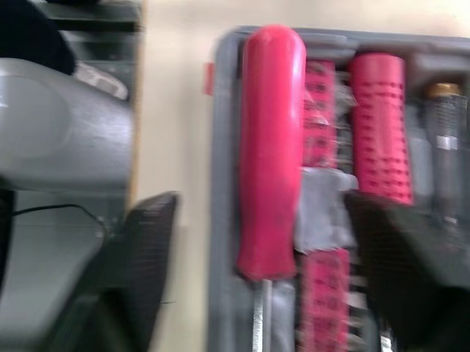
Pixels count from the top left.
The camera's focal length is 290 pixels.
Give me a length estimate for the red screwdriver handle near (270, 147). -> Roughly 9.5 centimeters.
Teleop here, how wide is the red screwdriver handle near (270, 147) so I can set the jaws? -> Close to 2.3 centimeters.
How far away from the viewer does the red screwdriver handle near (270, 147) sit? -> Somewhere near 10.4 centimeters.
